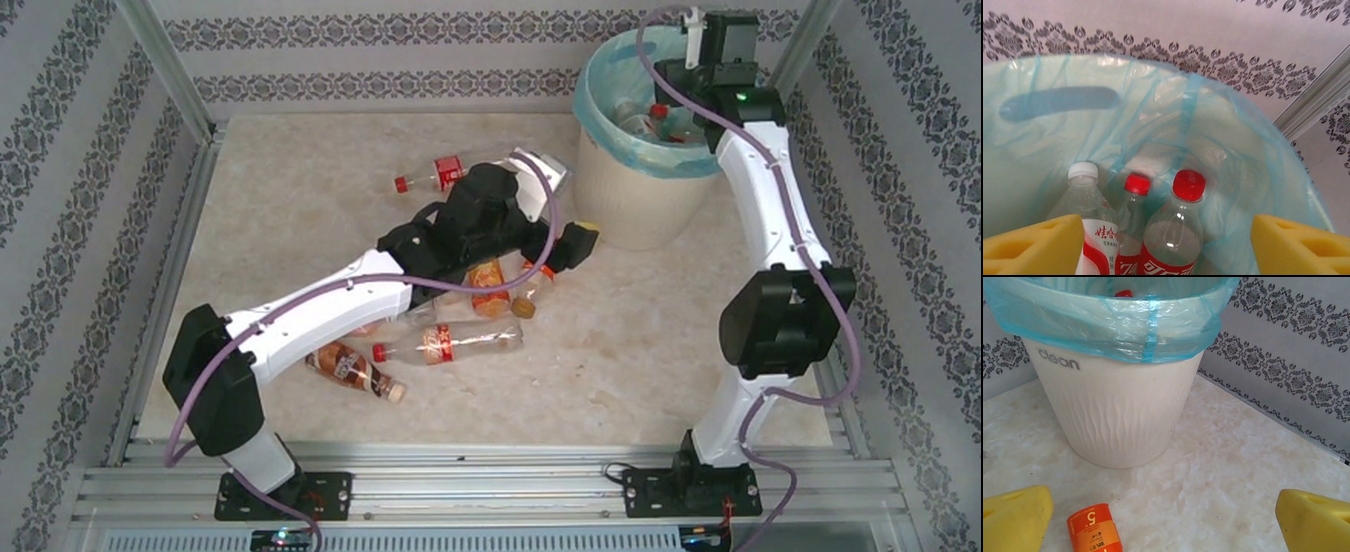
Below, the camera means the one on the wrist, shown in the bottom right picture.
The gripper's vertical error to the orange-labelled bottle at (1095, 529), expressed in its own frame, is 17.4 cm down.
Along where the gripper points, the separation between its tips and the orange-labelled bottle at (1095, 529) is 11.7 cm.
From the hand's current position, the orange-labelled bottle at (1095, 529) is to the left.
